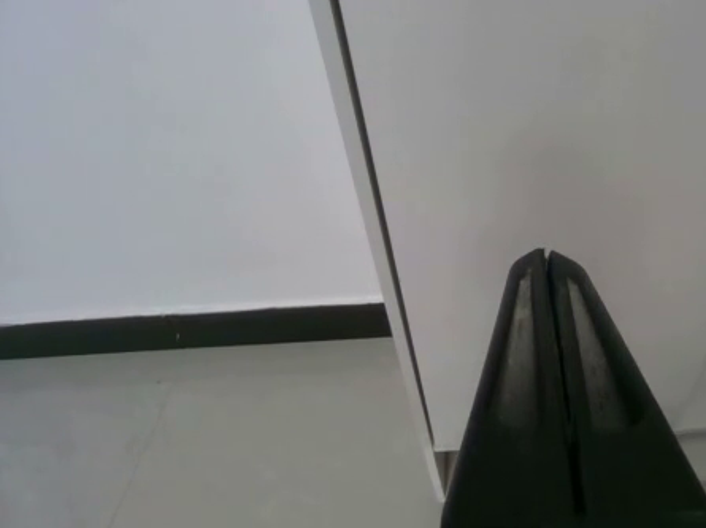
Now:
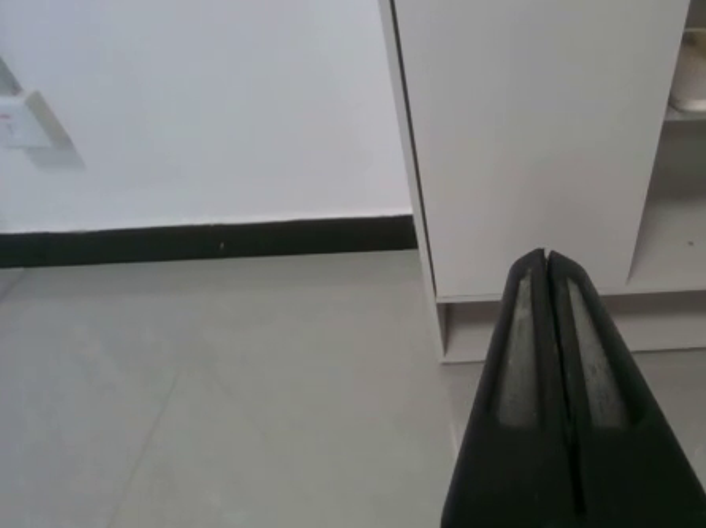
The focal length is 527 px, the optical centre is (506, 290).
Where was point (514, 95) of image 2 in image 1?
[536, 241]
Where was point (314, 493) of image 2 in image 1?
out of view
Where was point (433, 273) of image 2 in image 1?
[425, 428]
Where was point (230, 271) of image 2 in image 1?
[188, 368]
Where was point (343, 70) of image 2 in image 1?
[313, 146]
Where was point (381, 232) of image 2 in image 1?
[367, 320]
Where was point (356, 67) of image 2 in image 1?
[328, 142]
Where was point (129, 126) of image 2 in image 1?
[50, 211]
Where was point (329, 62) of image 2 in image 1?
[294, 137]
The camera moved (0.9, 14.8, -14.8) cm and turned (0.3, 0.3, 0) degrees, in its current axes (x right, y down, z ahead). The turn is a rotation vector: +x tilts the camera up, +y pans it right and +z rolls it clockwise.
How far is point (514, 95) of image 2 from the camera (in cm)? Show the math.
Same point in image 1: (536, 241)
Lens distortion: small
Without the rotation = (536, 241) rotated by (-0.3, -0.3, 0) degrees = (533, 244)
Parallax in y = 244 − 95 = 149 px
Pixels from centre = 244 − 290 = -46 px
Depth = (focal length × move down − pixels from centre × move ahead) ÷ parallax = (527 × 14.8 − (-46) × (-14.8)) ÷ 149 = (7799.6 − 680.8) ÷ 149 = 7118.8 ÷ 149 = 47.8 cm
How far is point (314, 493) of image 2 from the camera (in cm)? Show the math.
Same point in image 1: out of view, so can't triangulate
Depth by eye ≈ 65.6 cm
